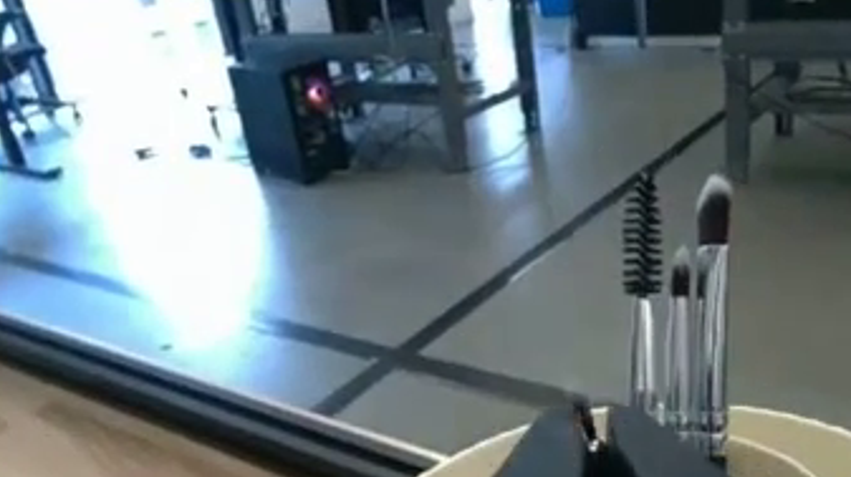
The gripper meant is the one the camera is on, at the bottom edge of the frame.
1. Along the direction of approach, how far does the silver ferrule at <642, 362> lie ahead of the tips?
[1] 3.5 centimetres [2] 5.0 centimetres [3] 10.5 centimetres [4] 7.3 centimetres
2
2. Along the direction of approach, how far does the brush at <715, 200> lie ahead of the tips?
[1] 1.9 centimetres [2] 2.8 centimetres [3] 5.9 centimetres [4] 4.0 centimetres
3
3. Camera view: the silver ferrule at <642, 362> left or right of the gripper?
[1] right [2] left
1
